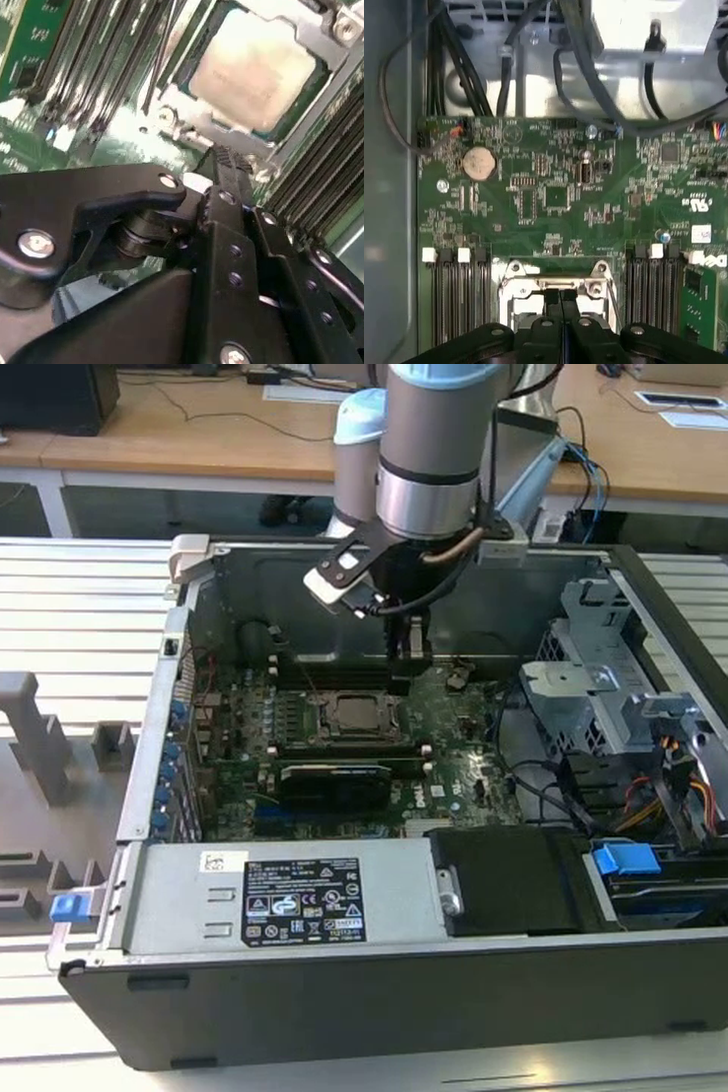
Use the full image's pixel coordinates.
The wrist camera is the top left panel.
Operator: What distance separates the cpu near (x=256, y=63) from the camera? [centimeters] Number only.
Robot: 16.2
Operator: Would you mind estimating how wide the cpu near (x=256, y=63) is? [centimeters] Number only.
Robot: 4.3
